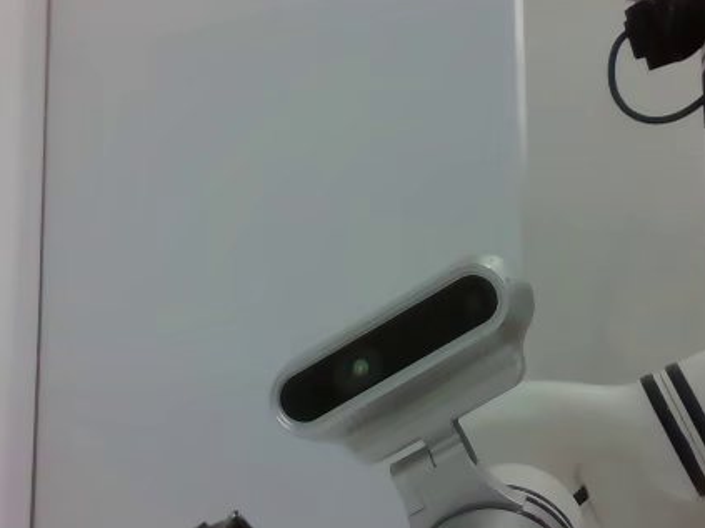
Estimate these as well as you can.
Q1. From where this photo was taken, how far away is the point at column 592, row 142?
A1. ~1.90 m.

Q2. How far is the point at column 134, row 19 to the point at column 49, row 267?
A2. ~0.22 m.

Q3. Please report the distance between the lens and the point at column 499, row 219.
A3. ~0.79 m.

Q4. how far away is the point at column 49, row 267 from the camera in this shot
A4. ~0.82 m.

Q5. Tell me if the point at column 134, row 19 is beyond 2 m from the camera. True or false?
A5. False.

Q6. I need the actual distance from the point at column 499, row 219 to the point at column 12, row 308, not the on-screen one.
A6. ~0.38 m.

